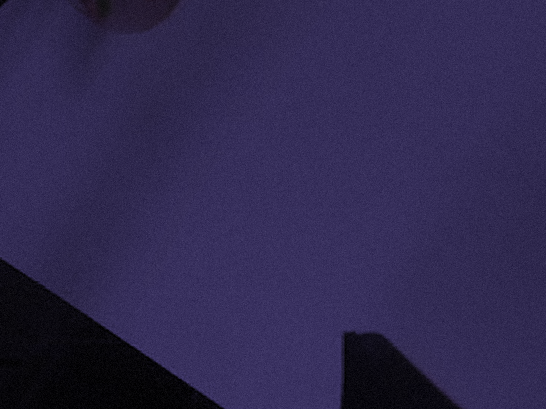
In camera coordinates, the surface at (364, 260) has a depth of 15.5 inches.
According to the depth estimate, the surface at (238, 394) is 15.6 inches from the camera.
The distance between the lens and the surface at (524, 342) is 14.4 inches.
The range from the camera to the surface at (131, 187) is 17.1 inches.
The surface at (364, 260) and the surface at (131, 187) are 5.7 inches apart.
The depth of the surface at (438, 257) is 15.1 inches.
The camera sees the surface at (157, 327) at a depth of 16.3 inches.
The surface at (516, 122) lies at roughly 15.2 inches from the camera.
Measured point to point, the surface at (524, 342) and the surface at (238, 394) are 5.8 inches apart.
